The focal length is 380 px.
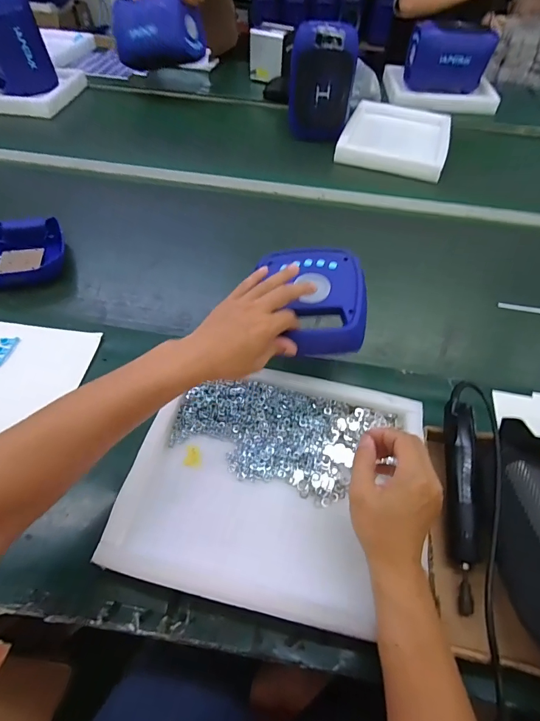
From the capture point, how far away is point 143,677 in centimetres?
49.3

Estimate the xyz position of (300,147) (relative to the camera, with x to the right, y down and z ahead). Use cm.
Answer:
(9.9, -70.1, 124.9)

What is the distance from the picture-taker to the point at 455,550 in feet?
1.47

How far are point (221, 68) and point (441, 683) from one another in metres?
1.84

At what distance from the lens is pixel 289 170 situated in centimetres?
131.5

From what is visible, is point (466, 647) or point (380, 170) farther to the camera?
point (380, 170)

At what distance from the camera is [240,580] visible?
43.4cm

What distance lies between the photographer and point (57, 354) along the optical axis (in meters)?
0.99

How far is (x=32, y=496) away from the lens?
1.099 feet

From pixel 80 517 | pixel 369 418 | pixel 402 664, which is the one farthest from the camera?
pixel 369 418

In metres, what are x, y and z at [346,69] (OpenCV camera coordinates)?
(0.200, -0.756, 0.987)

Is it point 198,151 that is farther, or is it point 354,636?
point 198,151

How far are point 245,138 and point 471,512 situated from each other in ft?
4.29

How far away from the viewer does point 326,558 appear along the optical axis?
0.44 metres

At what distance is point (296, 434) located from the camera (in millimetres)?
521

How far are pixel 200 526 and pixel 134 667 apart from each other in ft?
0.74

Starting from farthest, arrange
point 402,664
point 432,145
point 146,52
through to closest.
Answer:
point 146,52
point 432,145
point 402,664

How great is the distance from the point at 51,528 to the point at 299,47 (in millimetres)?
1181

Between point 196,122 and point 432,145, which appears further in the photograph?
point 196,122

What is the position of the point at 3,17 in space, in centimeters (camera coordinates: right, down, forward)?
(-72.4, -92.8, 103.1)

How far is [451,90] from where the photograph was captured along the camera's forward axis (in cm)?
125.4

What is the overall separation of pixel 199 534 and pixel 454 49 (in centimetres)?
150.9

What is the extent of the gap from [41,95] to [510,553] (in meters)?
1.60
